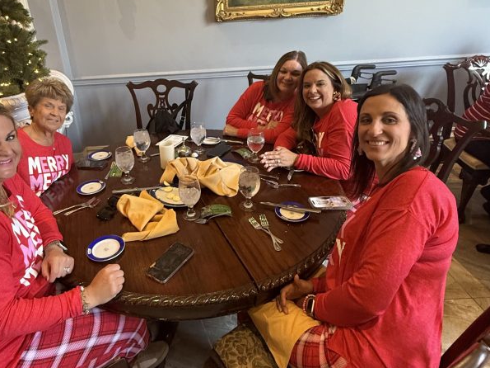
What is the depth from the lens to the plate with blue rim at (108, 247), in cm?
124.4
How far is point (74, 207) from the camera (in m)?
1.517
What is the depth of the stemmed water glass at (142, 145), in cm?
191.8
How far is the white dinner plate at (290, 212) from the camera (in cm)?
137.8
